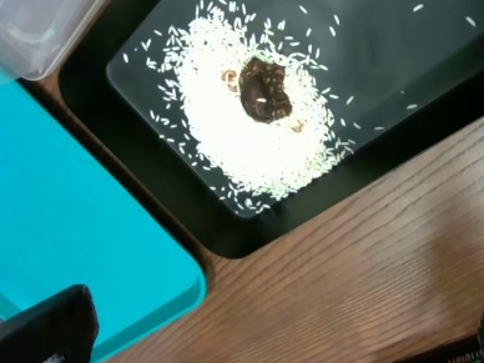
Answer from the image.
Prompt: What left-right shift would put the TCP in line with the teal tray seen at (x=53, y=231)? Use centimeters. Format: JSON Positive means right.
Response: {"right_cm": -24.0}

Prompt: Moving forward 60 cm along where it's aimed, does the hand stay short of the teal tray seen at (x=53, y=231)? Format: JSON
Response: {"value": false}

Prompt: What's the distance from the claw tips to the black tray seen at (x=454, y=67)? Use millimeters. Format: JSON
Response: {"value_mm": 205}

